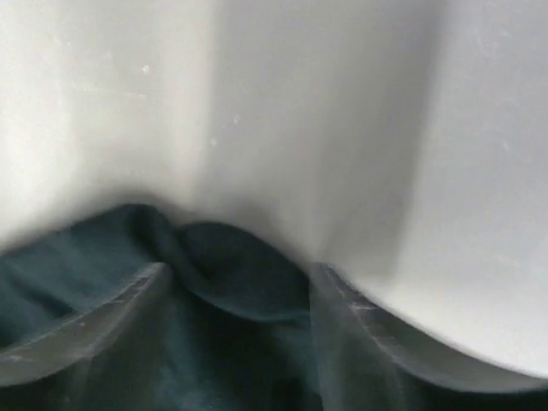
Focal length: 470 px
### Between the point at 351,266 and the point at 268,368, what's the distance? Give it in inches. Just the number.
2

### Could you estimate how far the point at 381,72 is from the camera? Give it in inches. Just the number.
5

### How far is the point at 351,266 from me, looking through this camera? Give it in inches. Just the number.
6

